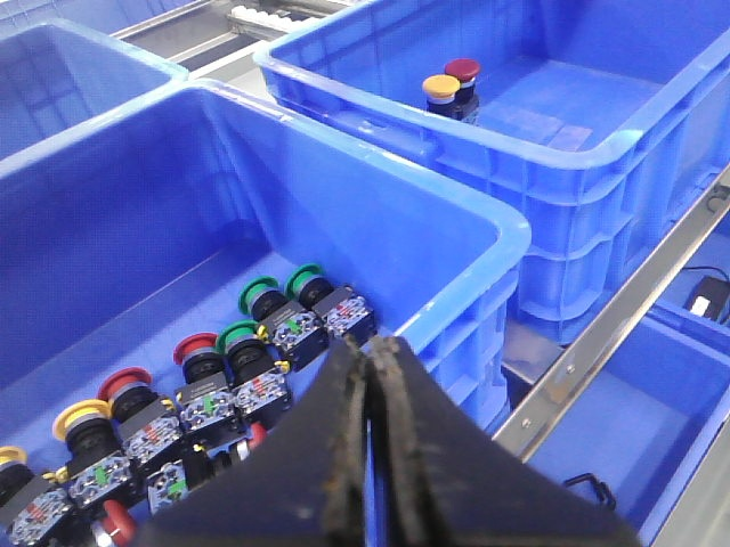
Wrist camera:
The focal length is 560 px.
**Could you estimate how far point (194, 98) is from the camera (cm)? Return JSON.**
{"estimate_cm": 45.1}

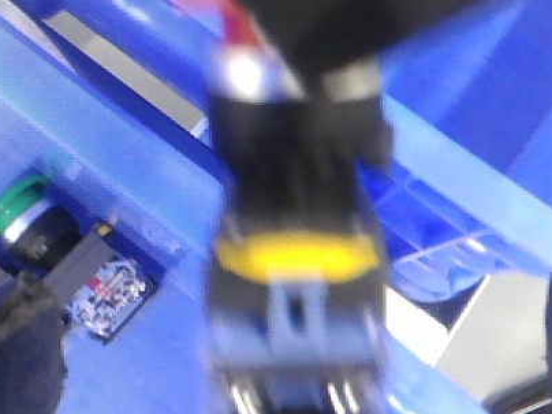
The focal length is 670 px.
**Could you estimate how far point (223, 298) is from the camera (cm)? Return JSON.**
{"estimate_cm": 13.5}

